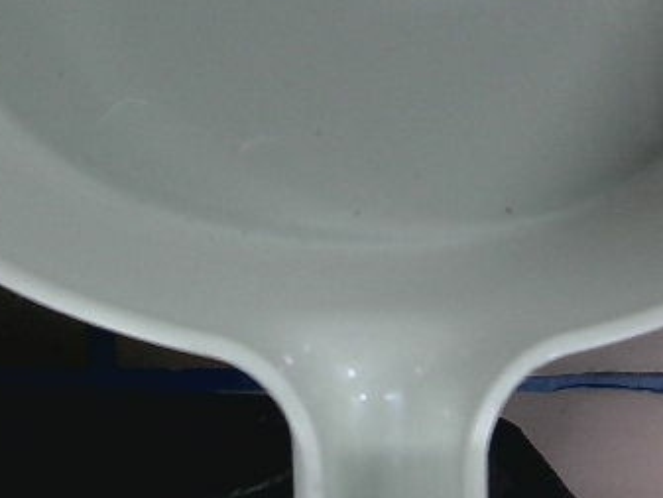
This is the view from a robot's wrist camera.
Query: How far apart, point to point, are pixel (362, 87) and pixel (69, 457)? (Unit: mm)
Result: The straight-line distance between pixel (362, 87) and pixel (69, 457) is 139 mm.
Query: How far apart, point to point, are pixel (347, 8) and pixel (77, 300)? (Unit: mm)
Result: The straight-line distance between pixel (347, 8) and pixel (77, 300) is 98 mm.
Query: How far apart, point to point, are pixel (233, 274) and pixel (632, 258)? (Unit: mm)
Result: The straight-line distance between pixel (233, 274) and pixel (632, 258) is 81 mm.
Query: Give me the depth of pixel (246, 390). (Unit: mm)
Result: Along the camera's viewing axis, pixel (246, 390) is 318 mm out.
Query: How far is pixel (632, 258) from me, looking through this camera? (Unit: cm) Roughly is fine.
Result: Relative to the camera, pixel (632, 258) sits at a depth of 18 cm.
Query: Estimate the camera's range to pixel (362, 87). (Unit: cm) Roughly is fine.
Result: Seen from the camera, pixel (362, 87) lies at a depth of 21 cm.
